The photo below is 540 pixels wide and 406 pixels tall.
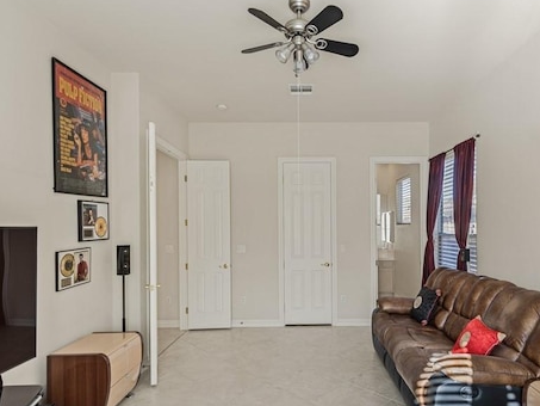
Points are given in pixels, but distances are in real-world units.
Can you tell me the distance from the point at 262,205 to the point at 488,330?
3.54 metres

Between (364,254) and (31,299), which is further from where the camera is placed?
(364,254)

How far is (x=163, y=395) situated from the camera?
3151mm

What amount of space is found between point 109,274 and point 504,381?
3374 mm

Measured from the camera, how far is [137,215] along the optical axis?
144 inches

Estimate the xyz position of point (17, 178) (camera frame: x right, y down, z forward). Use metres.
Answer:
(-1.65, -0.15, 2.53)

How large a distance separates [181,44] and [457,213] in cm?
337

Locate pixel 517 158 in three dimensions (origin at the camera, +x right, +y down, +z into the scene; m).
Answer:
(2.21, -0.40, 2.99)

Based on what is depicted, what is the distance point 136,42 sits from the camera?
10.2 feet

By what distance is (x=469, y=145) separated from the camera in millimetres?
3767

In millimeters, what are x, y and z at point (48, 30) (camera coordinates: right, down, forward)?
(-1623, -1264, 2877)

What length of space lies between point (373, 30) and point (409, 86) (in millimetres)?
1353

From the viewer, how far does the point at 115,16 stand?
2.75 metres

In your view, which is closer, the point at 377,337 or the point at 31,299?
the point at 31,299

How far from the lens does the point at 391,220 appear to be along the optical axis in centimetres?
684

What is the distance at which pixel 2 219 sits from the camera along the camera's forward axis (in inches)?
93.8

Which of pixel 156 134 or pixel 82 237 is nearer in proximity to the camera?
pixel 82 237

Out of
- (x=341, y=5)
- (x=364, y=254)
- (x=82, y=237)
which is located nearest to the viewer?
(x=341, y=5)

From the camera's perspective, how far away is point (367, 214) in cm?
522

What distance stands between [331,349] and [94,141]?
11.0ft

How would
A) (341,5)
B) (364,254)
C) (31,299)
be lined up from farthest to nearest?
(364,254), (341,5), (31,299)

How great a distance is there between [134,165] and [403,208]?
455cm

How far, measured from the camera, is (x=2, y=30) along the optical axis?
8.07 ft
